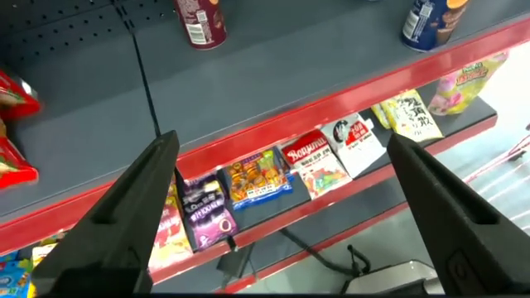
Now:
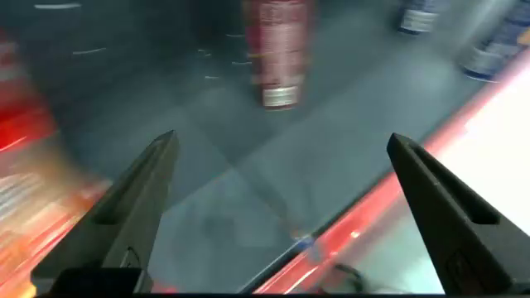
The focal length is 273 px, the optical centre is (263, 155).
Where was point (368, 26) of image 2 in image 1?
out of view
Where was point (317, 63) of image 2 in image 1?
[262, 14]
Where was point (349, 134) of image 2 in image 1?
[252, 78]
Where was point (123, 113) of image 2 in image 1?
[78, 31]
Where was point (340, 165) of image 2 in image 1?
[229, 101]
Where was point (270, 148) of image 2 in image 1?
[180, 78]
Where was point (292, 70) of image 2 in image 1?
[205, 6]
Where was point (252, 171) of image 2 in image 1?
[155, 94]
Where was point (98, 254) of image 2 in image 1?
on the gripper
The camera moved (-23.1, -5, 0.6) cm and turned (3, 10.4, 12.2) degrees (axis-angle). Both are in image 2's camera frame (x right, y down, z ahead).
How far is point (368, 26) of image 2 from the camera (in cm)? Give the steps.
Match in image 1: out of view, so can't triangulate
Estimated depth ~ 51.9 cm
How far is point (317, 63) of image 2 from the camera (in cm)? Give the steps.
Match in image 1: (262, 14)
Lens distortion: small
With the camera's turn undone = (262, 14) rotated by (-3, -10.4, -12.2) degrees = (184, 37)
Shift in x = 184 - 317 = -133 px
Pixels from centre = 184 - 263 = -79 px
Depth = (focal length * move right - pixels from centre * move ahead) / shift = (273 * (-23.1) - (-79) * 0.6) / (-133) = (-6306.3 - (-47.4)) / (-133) = -6258.9 / (-133) = 47.1 cm
